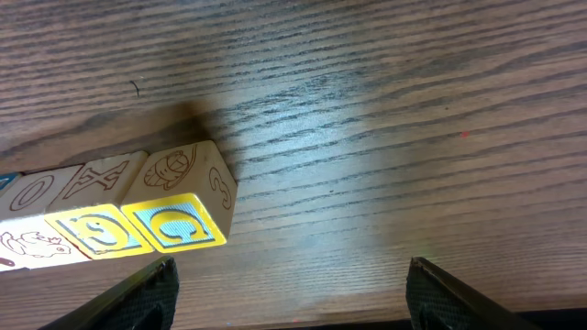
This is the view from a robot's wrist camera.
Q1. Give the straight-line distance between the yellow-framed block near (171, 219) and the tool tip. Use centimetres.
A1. 4.7 cm

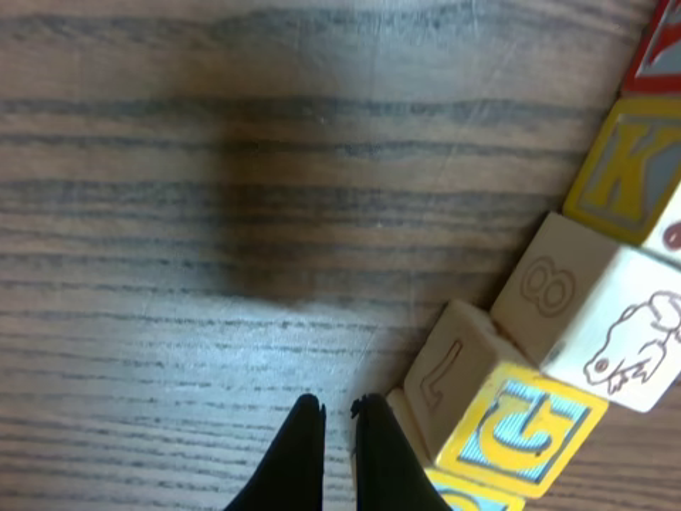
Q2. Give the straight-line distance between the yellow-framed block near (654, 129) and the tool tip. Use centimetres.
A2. 8.8 cm

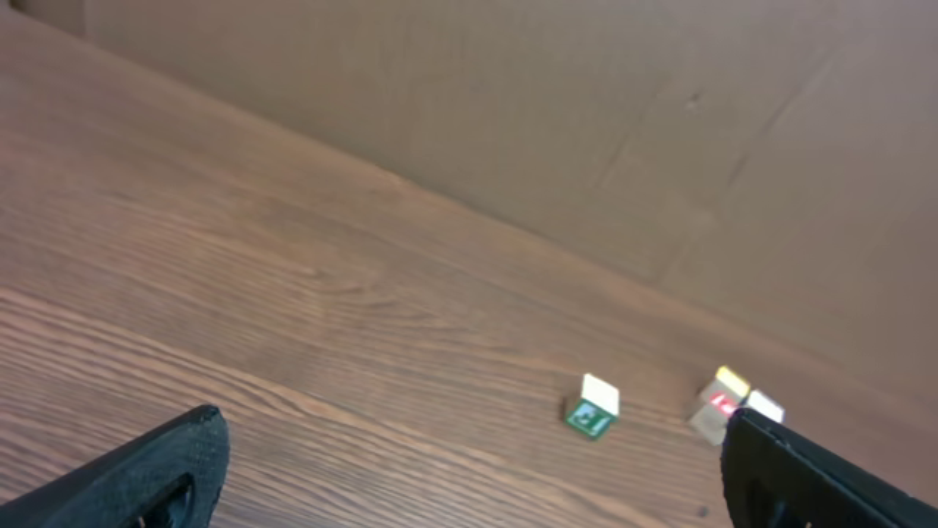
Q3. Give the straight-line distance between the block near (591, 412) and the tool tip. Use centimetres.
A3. 28.1 cm

